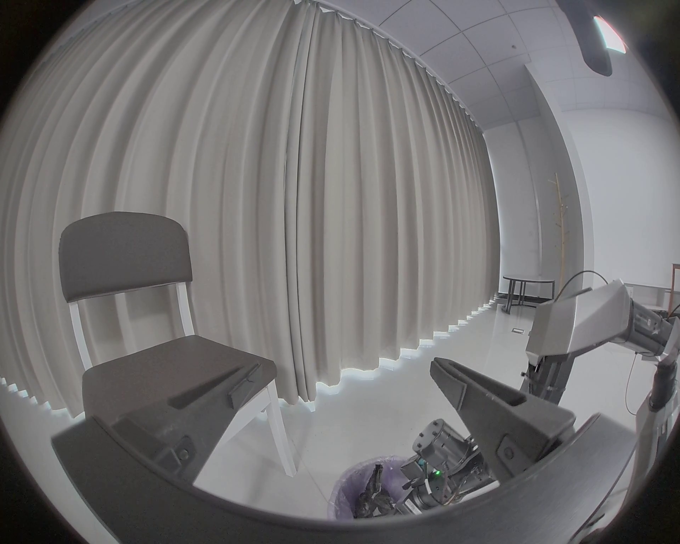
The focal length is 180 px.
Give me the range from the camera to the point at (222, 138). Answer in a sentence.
It's roughly 53.3 cm from the lens.
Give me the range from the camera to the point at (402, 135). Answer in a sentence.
It's roughly 93.3 cm from the lens.
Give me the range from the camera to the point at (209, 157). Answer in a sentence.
It's roughly 51.9 cm from the lens.
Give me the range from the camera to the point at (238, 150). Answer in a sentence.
It's roughly 54.7 cm from the lens.
